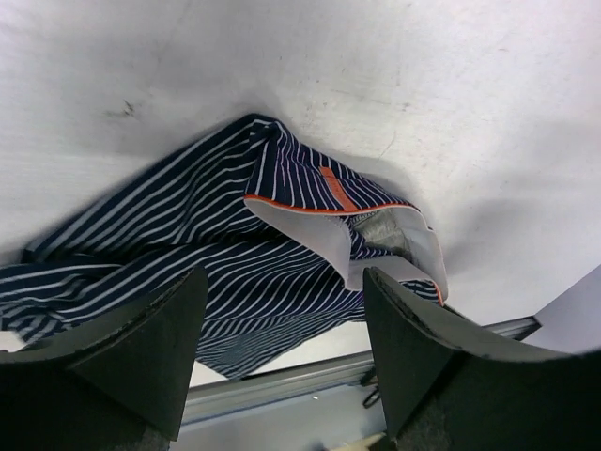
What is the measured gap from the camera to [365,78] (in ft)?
0.582

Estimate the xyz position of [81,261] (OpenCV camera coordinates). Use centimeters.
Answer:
(-10.4, 1.5, 17.5)

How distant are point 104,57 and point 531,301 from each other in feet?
2.179

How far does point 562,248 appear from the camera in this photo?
1.513 ft

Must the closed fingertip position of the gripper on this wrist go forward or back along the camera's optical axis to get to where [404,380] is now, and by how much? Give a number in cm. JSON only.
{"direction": "back", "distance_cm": 5.7}

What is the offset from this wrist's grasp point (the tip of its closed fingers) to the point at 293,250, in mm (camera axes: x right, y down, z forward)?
(2, -4, 80)

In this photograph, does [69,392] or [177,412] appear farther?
[177,412]

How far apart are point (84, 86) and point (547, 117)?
27.9 centimetres

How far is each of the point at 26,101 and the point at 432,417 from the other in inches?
6.42

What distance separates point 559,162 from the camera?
0.302 m

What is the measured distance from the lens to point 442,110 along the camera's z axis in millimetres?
212

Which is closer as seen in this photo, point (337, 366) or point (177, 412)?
point (177, 412)

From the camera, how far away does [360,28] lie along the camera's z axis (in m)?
0.158

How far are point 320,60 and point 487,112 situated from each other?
12.5 cm

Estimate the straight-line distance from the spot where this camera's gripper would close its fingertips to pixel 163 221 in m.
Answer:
0.077

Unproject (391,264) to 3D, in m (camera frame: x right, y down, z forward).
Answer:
(0.069, 0.026, 0.276)

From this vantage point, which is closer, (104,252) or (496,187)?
(104,252)

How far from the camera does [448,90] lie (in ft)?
0.663

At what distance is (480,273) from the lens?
0.421m

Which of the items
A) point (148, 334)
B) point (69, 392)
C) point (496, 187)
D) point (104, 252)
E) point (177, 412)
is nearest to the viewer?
point (69, 392)

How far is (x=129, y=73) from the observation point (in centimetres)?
13.9

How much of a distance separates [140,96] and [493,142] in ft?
0.730

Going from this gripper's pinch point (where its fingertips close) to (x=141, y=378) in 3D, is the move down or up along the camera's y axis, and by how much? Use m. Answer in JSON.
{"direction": "down", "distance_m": 0.018}

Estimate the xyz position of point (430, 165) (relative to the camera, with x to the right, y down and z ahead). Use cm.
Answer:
(8.8, -4.2, 24.5)

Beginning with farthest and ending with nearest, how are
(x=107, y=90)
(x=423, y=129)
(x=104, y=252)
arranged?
(x=423, y=129) > (x=104, y=252) > (x=107, y=90)

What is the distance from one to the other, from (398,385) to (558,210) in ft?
1.210

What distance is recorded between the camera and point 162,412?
100mm
